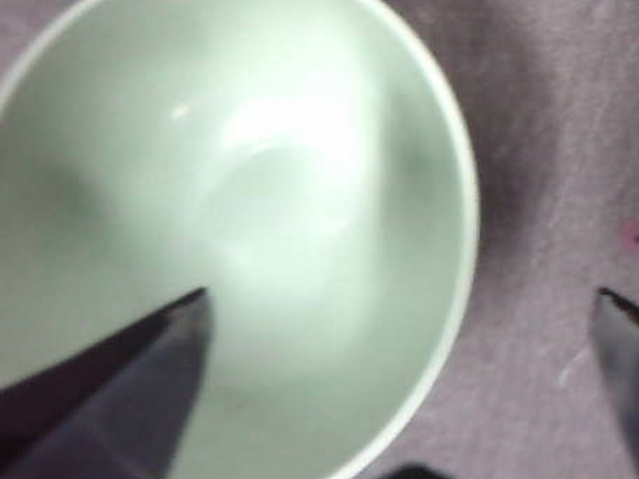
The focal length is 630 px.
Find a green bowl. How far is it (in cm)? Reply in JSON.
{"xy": [229, 124], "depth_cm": 20.6}
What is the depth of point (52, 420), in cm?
8.0
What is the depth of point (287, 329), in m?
0.198
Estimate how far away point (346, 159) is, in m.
0.201
